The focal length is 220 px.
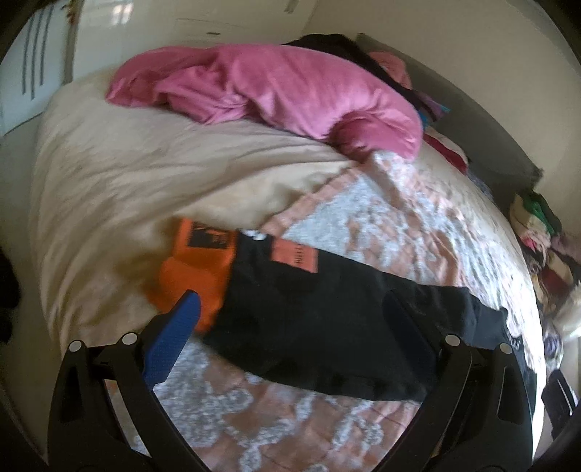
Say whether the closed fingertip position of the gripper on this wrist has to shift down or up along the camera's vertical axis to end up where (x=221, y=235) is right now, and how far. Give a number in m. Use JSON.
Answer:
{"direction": "up", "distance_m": 0.032}

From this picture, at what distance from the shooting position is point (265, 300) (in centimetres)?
15.4

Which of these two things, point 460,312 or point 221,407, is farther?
point 460,312

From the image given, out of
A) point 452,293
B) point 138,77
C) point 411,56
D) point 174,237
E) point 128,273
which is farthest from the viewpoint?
point 411,56

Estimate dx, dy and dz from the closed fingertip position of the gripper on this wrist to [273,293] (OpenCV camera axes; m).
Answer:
(-0.012, 0.011, 0.030)

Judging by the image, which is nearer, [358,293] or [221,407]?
[221,407]

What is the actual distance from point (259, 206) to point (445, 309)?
0.251m

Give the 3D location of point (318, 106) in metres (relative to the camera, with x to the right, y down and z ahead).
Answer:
(0.052, -0.230, 0.366)

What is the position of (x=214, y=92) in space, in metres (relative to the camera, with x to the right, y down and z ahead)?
(-0.120, -0.220, 0.292)

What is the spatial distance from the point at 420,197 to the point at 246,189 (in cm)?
40.9

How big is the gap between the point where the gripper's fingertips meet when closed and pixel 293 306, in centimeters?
3.8

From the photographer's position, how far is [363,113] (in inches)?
17.17

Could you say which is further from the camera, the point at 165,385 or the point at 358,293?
the point at 358,293

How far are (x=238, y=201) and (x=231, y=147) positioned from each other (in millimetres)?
126

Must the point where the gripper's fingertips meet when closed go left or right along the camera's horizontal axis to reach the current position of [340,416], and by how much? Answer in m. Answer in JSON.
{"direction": "right", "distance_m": 0.036}

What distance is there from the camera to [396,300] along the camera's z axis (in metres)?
0.096

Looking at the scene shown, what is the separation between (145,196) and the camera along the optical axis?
0.605ft

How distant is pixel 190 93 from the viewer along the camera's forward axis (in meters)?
0.282

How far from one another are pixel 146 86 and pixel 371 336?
0.487 m

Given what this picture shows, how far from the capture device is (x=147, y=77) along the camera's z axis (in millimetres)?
289

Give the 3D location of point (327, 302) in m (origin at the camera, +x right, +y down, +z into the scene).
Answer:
(0.031, 0.059, 0.178)

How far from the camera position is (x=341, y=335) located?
0.160m

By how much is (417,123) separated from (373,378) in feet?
2.190

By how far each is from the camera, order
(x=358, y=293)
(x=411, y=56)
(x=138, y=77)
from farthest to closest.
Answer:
(x=411, y=56) → (x=138, y=77) → (x=358, y=293)

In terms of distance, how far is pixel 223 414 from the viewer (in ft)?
0.335

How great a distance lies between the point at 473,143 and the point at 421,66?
81.7 cm

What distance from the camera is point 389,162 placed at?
16.69 inches
